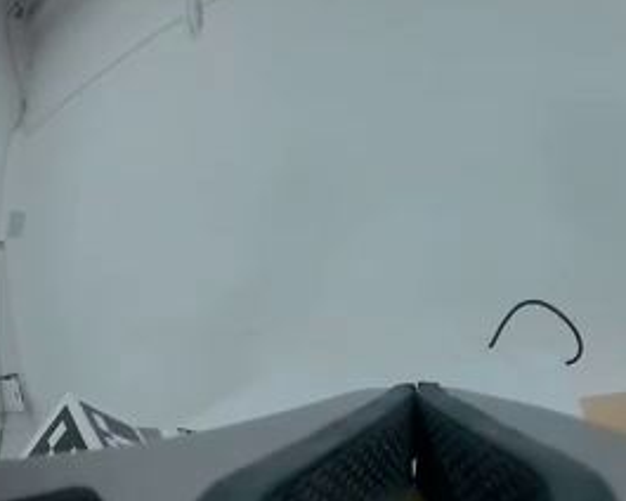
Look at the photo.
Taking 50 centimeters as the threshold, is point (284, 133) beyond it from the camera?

Yes.

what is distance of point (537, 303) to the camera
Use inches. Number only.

26.2

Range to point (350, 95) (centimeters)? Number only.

85.6

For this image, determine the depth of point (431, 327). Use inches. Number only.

31.7

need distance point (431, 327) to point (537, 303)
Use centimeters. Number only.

25.4

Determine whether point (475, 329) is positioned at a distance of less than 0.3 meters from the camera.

No.

